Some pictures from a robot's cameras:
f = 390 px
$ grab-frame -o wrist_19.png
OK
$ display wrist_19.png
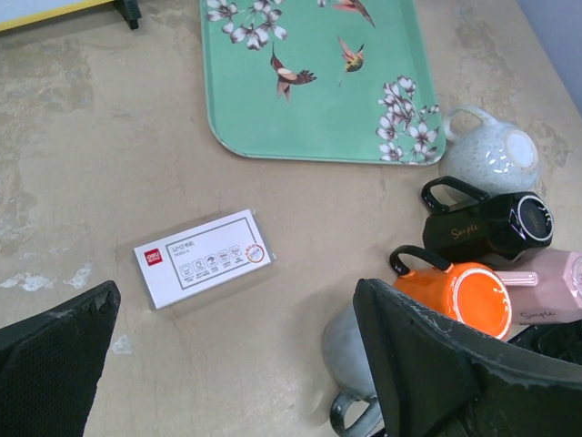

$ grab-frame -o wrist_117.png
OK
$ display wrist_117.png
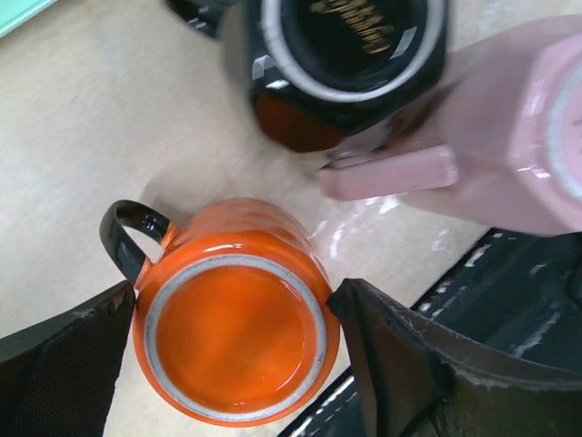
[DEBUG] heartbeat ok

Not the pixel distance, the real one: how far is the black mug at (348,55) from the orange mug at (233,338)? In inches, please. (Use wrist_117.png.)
~4.0 inches
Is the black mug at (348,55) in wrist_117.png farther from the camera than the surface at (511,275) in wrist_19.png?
no
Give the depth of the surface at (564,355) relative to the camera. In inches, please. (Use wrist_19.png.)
~19.7 inches
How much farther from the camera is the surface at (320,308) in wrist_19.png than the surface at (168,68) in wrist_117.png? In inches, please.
7.8 inches
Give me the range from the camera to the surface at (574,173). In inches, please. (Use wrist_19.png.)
~24.6 inches
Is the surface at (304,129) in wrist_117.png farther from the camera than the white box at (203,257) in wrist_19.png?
no
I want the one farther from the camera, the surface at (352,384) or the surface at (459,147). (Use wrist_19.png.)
the surface at (459,147)
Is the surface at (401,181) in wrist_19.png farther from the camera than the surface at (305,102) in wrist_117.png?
yes
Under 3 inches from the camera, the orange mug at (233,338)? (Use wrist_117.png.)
no
